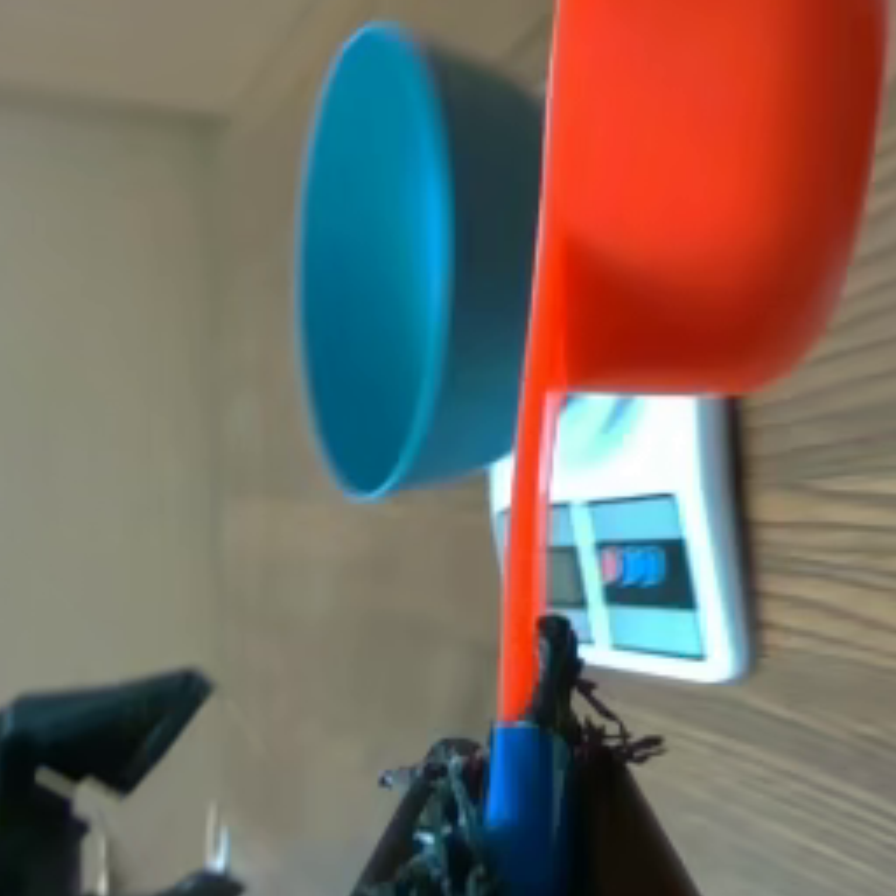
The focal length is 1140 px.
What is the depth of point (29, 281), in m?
1.045
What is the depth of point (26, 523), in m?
1.045
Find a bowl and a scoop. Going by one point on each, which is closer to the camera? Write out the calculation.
Bowl: at (376, 257), depth ≈ 47.8 cm
Scoop: at (708, 82), depth ≈ 9.4 cm
Compare the depths: 9.4 < 47.8
Closer to the camera: scoop
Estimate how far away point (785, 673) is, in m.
0.353
